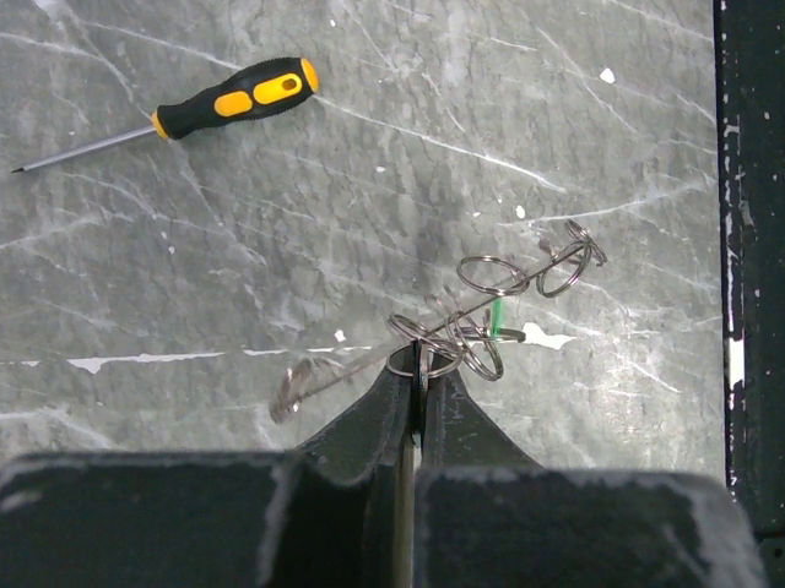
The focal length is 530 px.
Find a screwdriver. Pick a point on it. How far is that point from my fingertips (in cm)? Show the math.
Where the fingertips would meet: at (428, 359), depth ≈ 14.9 cm
Screwdriver: at (272, 86), depth ≈ 31.3 cm
Ahead = object depth - fingertip depth = 31.3 - 14.9 = 16.4 cm
Right of the fingertips ≈ -9.9 cm
Down from the fingertips ≈ -14.3 cm
Distance = √(ahead² + right² + down²) = √(16.4² + (-9.9)² + (-14.3)²) = 23.9 cm
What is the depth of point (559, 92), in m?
0.346
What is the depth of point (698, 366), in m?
0.354
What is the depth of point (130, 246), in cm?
34.0
